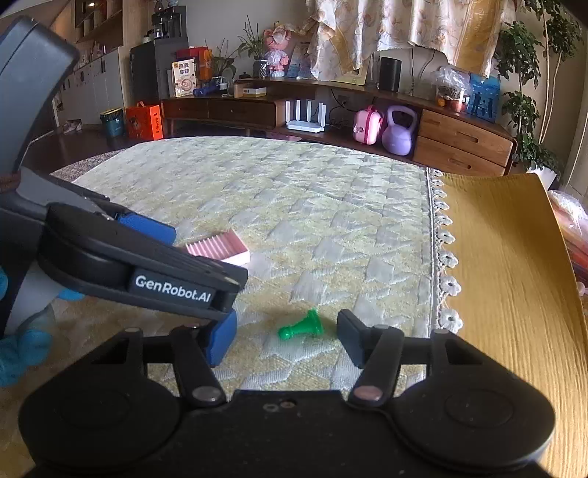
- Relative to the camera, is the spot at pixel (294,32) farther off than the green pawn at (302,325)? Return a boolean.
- true
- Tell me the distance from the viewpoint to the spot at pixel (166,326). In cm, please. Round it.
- The depth of the spot at pixel (166,326) is 16 cm.
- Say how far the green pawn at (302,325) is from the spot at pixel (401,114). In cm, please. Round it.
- As the crow flies, the green pawn at (302,325) to the spot at pixel (401,114) is 144 cm.
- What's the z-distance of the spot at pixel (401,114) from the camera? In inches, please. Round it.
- Seen from the camera, the spot at pixel (401,114) lies at a depth of 49 in.
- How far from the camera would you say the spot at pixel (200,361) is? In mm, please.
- Seen from the camera, the spot at pixel (200,361) lies at a depth of 70 mm.
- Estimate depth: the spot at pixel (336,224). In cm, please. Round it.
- From where the picture was taken, the spot at pixel (336,224) is about 25 cm away.
